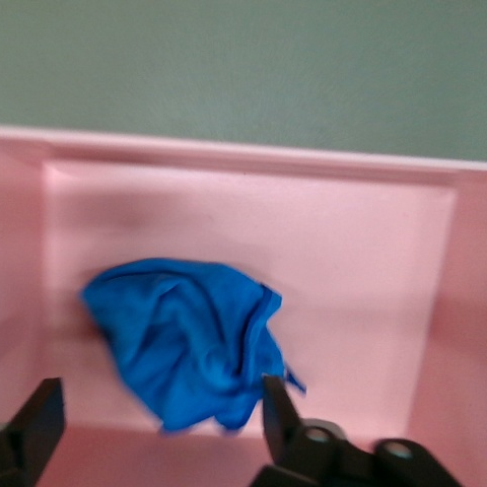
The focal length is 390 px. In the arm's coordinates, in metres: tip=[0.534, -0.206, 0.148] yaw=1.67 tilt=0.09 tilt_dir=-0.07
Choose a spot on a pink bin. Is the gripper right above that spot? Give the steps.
Pink bin: at (383, 251)
Spot straight below the gripper: (173, 297)
Gap right in the image ≈ 0.161 m
Gap up in the image ≈ 0.024 m
Image right, in the arm's axes = (cos(yaw), sin(yaw)) = (cos(1.67), sin(1.67)) = (-0.099, 0.995)
Image up, in the arm's axes = (-sin(yaw), cos(yaw)) = (-0.995, -0.099)
Move = gap right × image right + gap up × image up = 0.161 × (-0.099, 0.995) + 0.024 × (-0.995, -0.099) = (-0.040, 0.158) m
Goal = tip + move = (0.534, -0.206) + (-0.040, 0.158) = (0.494, -0.048) m
Distance to move = √((-0.040)² + 0.158²) = 0.163 m
Lined up (within 0.02 m)? 0.163 ≥ 0.02, so no
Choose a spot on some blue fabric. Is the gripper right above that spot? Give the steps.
Blue fabric: at (193, 347)
Spot straight below the gripper: (173, 297)
Gap right in the image ≈ 0.014 m
Gap up in the image ≈ -0.036 m
Image right, in the arm's axes = (cos(yaw), sin(yaw)) = (cos(1.67), sin(1.67)) = (-0.099, 0.995)
Image up, in the arm's axes = (-sin(yaw), cos(yaw)) = (-0.995, -0.099)
Move = gap right × image right + gap up × image up = 0.014 × (-0.099, 0.995) + (-0.036) × (-0.995, -0.099) = (0.034, 0.017) m
Goal = tip + move = (0.534, -0.206) + (0.034, 0.017) = (0.568, -0.189) m
Distance to move = √(0.034² + 0.017²) = 0.038 m
Lined up (within 0.02 m)? 0.038 ≥ 0.02, so no
